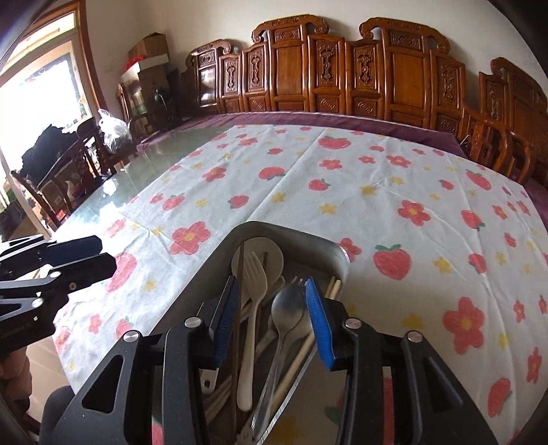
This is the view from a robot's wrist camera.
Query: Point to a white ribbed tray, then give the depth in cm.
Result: I don't see any white ribbed tray in this image.
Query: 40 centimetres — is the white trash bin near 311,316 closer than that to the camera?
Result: I don't see the white trash bin anywhere in the frame.
Query: Give the pixel coordinates of the metal tray.
Result: 291,233
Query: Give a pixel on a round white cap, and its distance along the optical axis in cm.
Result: I can't answer that: there isn't a round white cap in the photo.
Query: Where in the image do you see a steel spoon, and how far from the camera (in cm)?
Result: 289,308, 18.0 centimetres
Query: the depth at the surface at 401,256 in cm?
Result: The surface at 401,256 sits about 22.0 centimetres away.
Query: Point to a pale spoon, then give the depth in cm.
Result: 272,255, 22.2 centimetres
